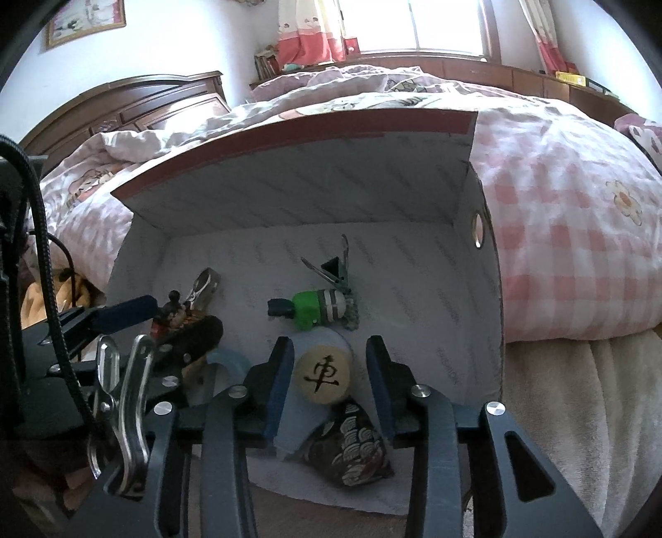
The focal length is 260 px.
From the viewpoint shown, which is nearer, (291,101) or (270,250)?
(270,250)

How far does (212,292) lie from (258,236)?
59 mm

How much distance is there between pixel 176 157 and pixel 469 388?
0.710 feet

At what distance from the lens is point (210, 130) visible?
43.5cm

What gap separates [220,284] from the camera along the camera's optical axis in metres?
0.190

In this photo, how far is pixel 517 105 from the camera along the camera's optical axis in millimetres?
196

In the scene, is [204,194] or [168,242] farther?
[168,242]

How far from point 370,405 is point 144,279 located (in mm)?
234

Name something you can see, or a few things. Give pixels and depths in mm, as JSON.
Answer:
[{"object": "round wooden disc", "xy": [322, 379], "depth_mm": 121}]

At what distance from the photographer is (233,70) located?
149.2 cm

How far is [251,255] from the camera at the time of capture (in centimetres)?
19.1

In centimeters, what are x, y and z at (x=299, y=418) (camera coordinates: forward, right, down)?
(12.4, -1.7, 7.7)

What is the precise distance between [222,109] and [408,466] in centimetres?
199.6

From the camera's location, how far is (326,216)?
0.176 m

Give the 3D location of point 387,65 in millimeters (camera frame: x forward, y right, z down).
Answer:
(1469, 457, -1708)

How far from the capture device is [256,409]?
0.072 meters

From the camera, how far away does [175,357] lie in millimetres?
103

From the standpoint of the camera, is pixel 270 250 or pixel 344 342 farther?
pixel 270 250
